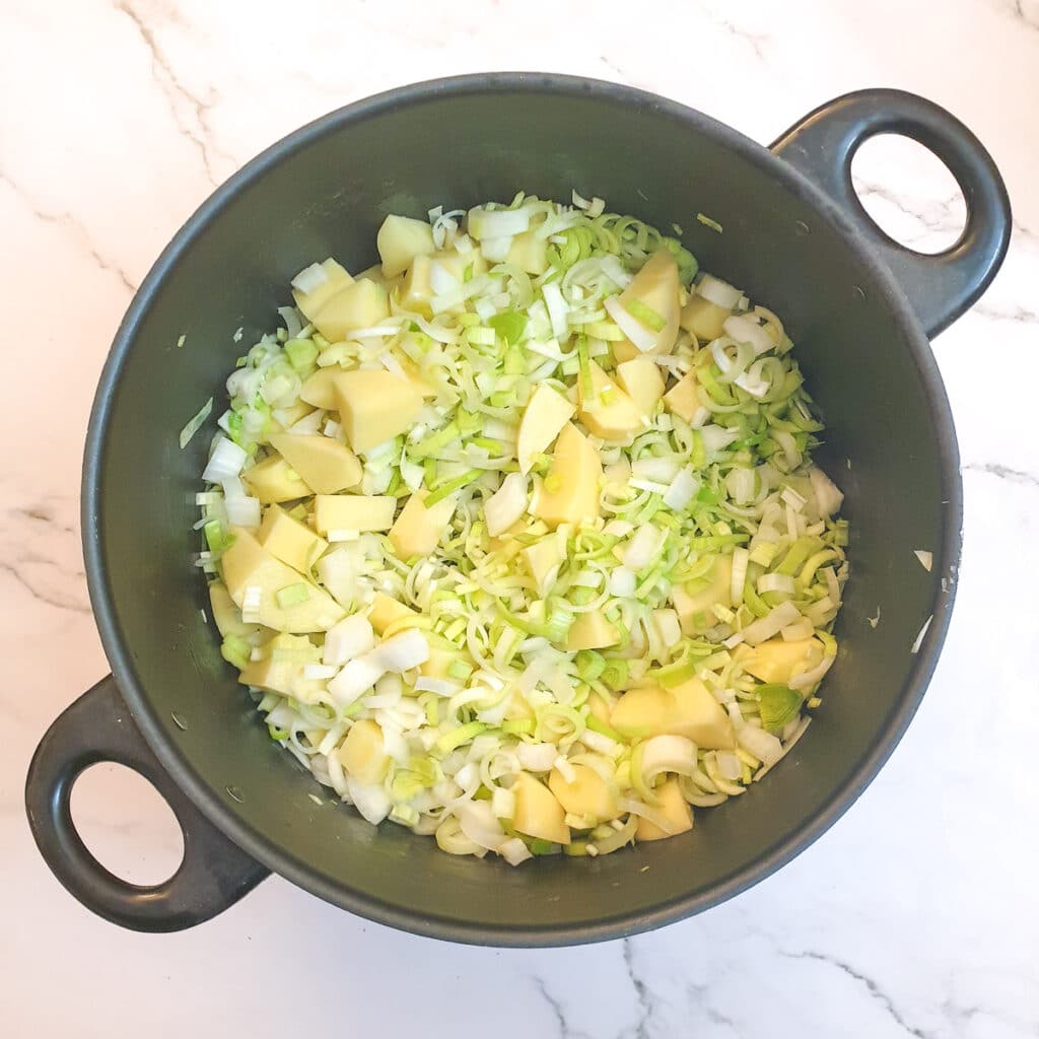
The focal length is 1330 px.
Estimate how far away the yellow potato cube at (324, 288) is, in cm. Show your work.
Endpoints: (296, 306), (341, 265)
Real size ~ 2.3 cm
Size in pixels = sqrt((341 - 296)**2 + (306 - 265)**2) = 61 px
Distance = focal length * real size / size in pixels = 1330 * 2.3 / 61 = 50.1 cm
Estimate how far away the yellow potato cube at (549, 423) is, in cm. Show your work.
Endpoints: (570, 402), (520, 470)
Real size ~ 3.1 cm
Size in pixels = sqrt((570 - 520)**2 + (470 - 402)**2) = 84 px
Distance = focal length * real size / size in pixels = 1330 * 3.1 / 84 = 49.1 cm
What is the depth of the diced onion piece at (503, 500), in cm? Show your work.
Endpoints: (527, 480), (487, 530)
Real size ~ 2.3 cm
Size in pixels = sqrt((527 - 487)**2 + (530 - 480)**2) = 64 px
Distance = focal length * real size / size in pixels = 1330 * 2.3 / 64 = 47.8 cm
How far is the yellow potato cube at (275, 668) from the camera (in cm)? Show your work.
Endpoints: (239, 679), (319, 679)
Real size ~ 2.8 cm
Size in pixels = 319 - 239 = 80 px
Distance = focal length * real size / size in pixels = 1330 * 2.8 / 80 = 46.5 cm
